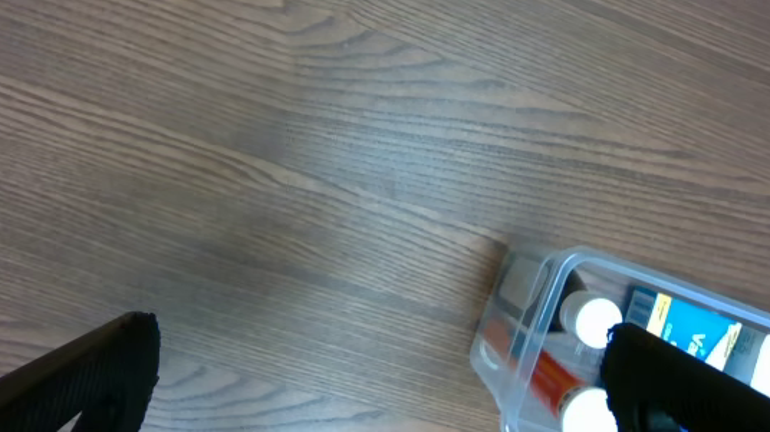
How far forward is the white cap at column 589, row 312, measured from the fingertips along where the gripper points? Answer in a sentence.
Looking down the gripper's axis, the fingertips are behind the white cap at column 589, row 312 by 13.8 cm.

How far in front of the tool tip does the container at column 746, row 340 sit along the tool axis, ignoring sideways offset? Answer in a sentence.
The forward offset of the container at column 746, row 340 from the gripper's fingertips along the gripper's axis is 20.7 cm.

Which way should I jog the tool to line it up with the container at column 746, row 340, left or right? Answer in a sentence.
The side of the gripper that the container at column 746, row 340 is on is the right.

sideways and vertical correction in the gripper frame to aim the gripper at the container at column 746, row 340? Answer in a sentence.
The in-plane displacement from the gripper axis to the container at column 746, row 340 amounts to 29.8 cm right and 21.4 cm down.

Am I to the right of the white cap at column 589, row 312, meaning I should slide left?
no

